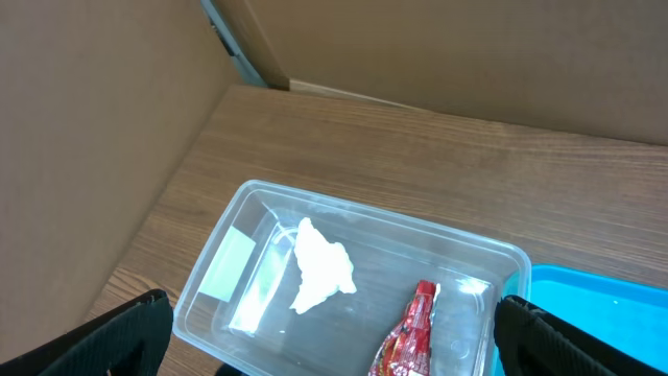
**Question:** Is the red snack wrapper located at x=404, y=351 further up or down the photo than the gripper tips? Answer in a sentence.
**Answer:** In the photo, the red snack wrapper located at x=404, y=351 appears further down.

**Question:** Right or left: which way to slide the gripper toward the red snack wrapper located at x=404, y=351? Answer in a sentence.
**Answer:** To line up with the red snack wrapper located at x=404, y=351, the gripper must shift right.

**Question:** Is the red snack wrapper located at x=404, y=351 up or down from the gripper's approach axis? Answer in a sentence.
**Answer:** For pointing at the red snack wrapper located at x=404, y=351, the required vertical shift in the end effector's frame is down.

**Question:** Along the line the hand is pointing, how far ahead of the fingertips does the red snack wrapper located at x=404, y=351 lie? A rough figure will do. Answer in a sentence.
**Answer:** Projected onto the approach axis, the distance from the fingertips to the red snack wrapper located at x=404, y=351 comes to 17 centimetres.

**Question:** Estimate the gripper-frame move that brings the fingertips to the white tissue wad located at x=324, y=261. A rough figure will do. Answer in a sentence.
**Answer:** The hand-frame displacement from the fingertips to the white tissue wad located at x=324, y=261 is 1 centimetre to the left, 18 centimetres down and 25 centimetres forward.

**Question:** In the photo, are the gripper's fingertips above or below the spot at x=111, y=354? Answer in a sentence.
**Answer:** In the photo, the gripper's fingertips are above the spot at x=111, y=354.

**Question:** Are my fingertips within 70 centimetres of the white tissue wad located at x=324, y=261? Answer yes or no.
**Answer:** Yes

